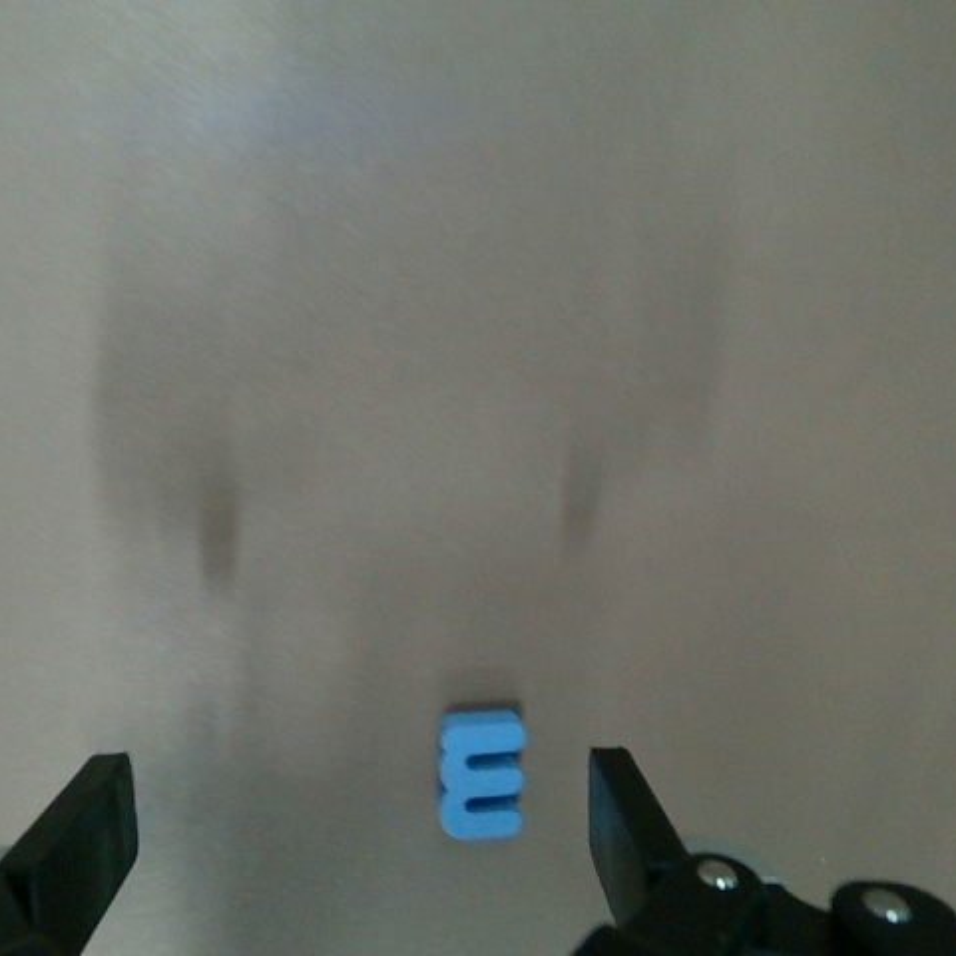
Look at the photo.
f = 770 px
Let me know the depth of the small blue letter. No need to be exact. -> 8 inches.
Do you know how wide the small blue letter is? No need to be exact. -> 1 inch.
